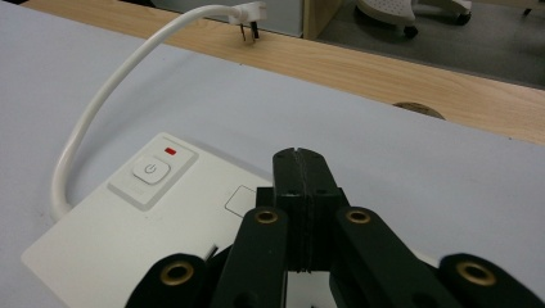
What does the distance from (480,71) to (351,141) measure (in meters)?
1.404

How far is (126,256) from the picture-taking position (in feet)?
0.367

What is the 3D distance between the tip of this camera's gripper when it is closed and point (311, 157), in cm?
1.6

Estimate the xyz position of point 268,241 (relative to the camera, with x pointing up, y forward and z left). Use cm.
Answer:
(-1.9, 6.1, 0.1)

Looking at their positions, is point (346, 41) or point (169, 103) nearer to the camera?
point (169, 103)

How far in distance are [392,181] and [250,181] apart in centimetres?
8.4

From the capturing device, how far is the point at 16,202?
0.160 m

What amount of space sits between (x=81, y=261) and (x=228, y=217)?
60mm

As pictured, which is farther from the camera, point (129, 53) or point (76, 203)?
point (129, 53)

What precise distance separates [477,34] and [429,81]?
1.579m

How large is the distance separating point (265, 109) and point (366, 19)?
5.340 feet

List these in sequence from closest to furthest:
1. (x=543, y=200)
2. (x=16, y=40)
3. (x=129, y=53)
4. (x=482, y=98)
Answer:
(x=543, y=200)
(x=482, y=98)
(x=129, y=53)
(x=16, y=40)

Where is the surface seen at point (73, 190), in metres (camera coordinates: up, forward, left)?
(-0.022, 0.163, 0.116)

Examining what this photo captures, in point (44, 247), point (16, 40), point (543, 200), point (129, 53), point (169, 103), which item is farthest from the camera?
point (16, 40)

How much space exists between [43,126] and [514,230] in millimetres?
299

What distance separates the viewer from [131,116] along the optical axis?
20.3cm

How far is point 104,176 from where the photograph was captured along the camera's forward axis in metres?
0.169

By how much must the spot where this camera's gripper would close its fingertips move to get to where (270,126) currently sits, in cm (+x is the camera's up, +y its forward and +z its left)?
(2.5, 7.9, 1.0)

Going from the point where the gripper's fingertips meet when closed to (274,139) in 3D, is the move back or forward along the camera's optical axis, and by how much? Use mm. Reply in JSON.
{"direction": "forward", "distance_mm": 71}

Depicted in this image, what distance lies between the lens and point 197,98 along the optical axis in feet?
0.699

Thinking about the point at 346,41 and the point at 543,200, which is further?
the point at 346,41

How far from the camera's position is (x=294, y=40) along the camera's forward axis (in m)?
0.304

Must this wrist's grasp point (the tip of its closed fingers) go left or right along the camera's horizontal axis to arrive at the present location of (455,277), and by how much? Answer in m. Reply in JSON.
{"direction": "right", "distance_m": 0.027}

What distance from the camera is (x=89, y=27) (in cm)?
29.8

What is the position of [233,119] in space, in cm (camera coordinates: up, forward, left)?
(2.4, 19.7, 2.7)

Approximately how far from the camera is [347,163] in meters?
0.168

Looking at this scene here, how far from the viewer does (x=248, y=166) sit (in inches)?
6.68
